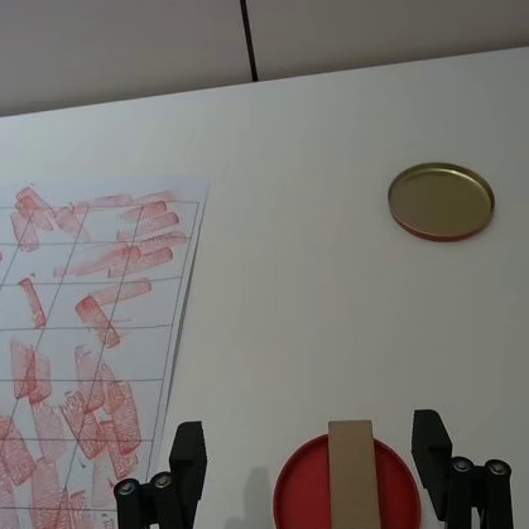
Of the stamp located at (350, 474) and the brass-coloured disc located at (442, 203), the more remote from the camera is the brass-coloured disc.
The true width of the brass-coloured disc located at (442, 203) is 7cm.
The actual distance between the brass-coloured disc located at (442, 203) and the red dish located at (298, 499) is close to 20cm.
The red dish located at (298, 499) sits 23cm from the camera.
